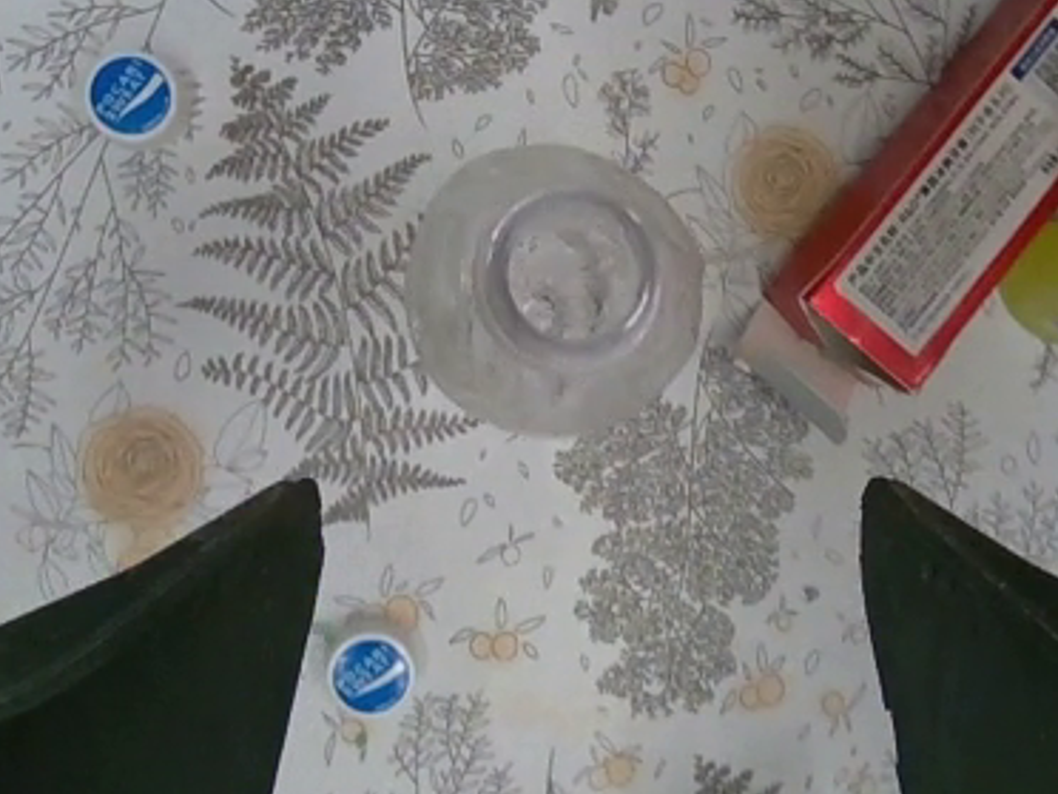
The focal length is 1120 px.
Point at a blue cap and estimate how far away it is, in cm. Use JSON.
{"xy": [373, 670], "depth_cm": 36.4}
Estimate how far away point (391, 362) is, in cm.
37.6
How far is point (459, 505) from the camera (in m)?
0.380
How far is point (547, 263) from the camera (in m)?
0.181
